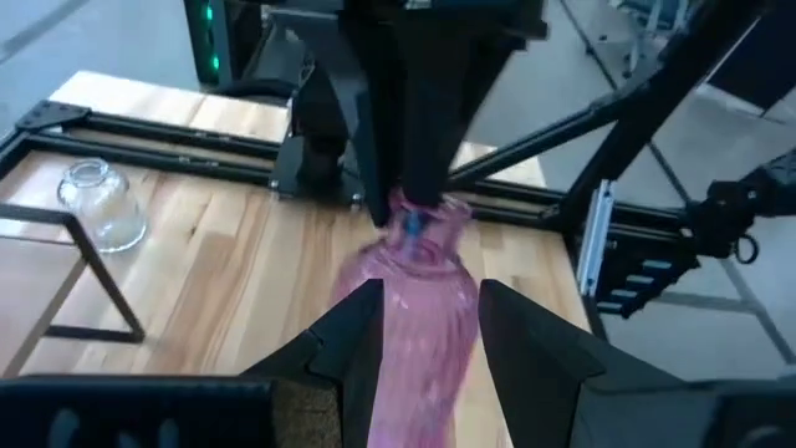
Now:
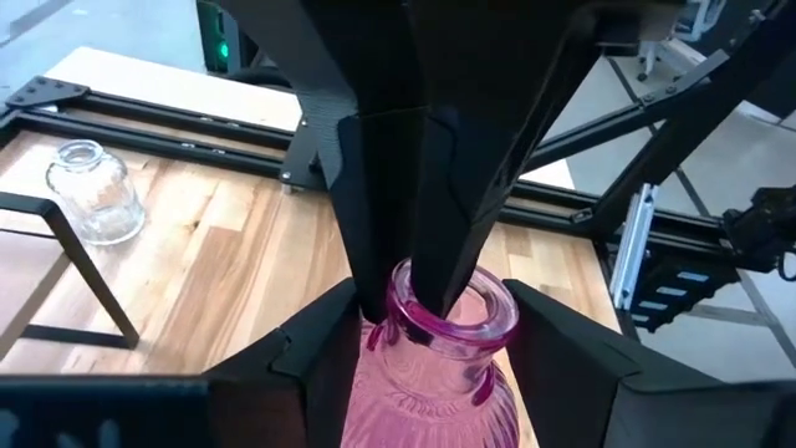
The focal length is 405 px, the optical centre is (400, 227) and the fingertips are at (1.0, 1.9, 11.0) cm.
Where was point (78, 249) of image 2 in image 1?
[94, 254]
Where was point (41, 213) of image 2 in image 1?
[63, 221]
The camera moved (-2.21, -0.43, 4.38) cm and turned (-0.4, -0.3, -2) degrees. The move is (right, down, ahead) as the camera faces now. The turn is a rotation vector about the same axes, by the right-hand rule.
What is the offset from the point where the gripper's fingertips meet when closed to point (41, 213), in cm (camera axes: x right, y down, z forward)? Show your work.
Match in image 1: (63, 221)
Lens distortion: small
With the camera's turn undone = (63, 221) rotated by (0.4, 0.3, 2) degrees = (67, 207)
Shift in x = 67 - 41 = 26 px
Pixels from centre = 67 - 400 = -333 px
Depth = (focal length * move right - pixels from centre * move ahead) / shift = (405 * (-2.21) - (-333) * 4.38) / 26 = (-895.05 - (-1458.54)) / 26 = 563.49 / 26 = 21.7 cm
Right of the camera: about -19.6 cm
Down from the camera: about -0.8 cm
Offset = (right, down, depth) - fingertips = (-19.6, -0.8, 21.7) - (1.0, 1.9, 11.0) = (-20.6, -2.7, 10.7) cm
Between the fingers? no
